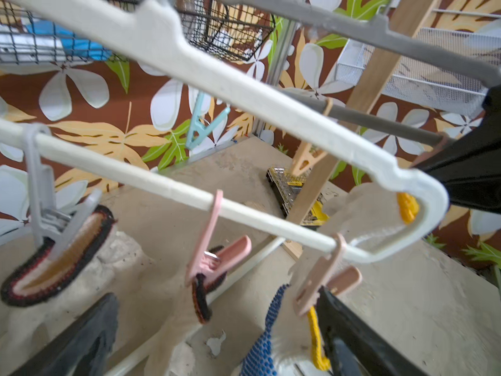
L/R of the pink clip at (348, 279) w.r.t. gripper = right
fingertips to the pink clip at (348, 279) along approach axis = 46 mm
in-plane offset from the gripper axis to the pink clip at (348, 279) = right: 94 mm; down: 40 mm
